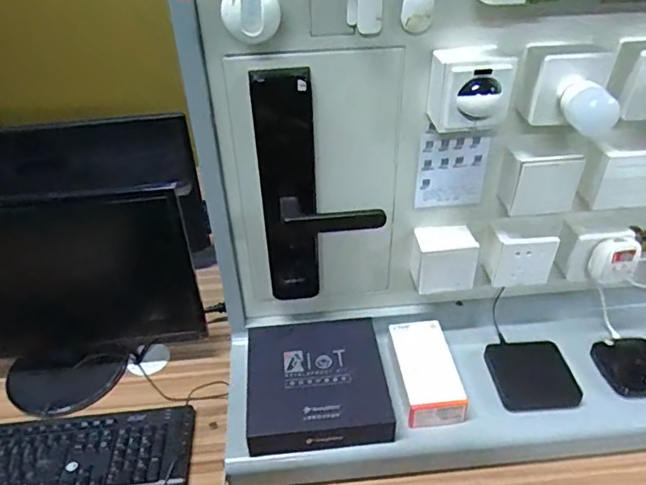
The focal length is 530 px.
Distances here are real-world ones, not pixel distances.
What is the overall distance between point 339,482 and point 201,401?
257 millimetres

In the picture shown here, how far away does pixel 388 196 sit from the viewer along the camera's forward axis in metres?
0.79

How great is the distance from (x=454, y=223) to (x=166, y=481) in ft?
1.89

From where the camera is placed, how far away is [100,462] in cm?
77.2

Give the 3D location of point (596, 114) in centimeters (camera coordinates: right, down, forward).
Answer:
(31.1, -14.5, 59.8)

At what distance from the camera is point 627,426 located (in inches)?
30.39

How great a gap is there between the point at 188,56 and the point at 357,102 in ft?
0.73

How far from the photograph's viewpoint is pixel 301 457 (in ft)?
2.37

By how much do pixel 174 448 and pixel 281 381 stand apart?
0.20 meters

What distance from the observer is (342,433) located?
71.5cm

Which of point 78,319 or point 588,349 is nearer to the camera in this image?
point 588,349

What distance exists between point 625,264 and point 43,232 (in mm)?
922

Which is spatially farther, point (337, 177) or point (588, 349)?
point (588, 349)

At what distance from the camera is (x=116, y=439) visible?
80.1 centimetres

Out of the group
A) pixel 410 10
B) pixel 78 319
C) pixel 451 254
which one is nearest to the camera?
pixel 410 10

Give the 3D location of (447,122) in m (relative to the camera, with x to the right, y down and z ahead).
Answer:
(0.154, -0.149, 0.653)

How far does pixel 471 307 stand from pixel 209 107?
1.826 ft

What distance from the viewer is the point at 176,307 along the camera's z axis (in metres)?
0.95

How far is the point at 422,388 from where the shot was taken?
0.76 meters

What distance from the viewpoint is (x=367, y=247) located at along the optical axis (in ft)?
2.79

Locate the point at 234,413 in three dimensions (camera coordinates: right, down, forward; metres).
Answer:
(-0.127, 0.245, 0.751)

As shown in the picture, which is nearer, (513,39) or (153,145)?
(513,39)

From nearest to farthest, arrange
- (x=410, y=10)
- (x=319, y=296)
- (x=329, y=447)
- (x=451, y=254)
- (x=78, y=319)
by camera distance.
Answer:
(x=410, y=10), (x=329, y=447), (x=451, y=254), (x=319, y=296), (x=78, y=319)
